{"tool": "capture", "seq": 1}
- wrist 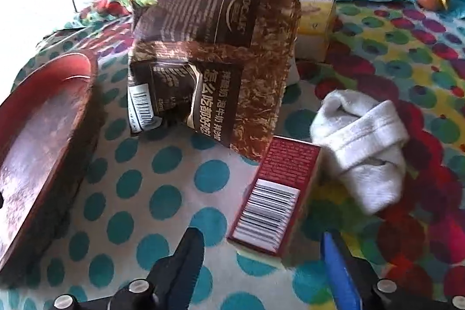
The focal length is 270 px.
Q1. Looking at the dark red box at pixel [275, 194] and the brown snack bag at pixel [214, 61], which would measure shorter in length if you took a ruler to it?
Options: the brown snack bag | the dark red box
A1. the dark red box

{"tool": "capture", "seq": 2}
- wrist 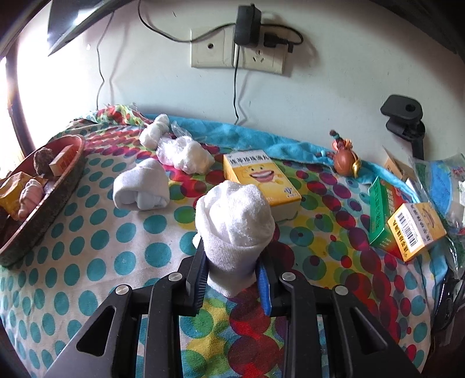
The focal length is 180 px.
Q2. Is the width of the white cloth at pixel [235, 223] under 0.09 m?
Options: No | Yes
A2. Yes

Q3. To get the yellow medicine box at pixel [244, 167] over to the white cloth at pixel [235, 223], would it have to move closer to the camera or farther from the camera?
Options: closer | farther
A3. closer

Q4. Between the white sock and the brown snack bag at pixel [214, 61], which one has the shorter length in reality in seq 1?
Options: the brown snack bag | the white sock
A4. the white sock

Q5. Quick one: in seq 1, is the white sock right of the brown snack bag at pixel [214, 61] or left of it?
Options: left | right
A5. right

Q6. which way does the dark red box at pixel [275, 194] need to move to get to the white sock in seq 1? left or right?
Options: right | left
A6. right

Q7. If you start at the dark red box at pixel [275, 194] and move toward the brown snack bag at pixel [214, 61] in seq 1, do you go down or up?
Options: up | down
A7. up

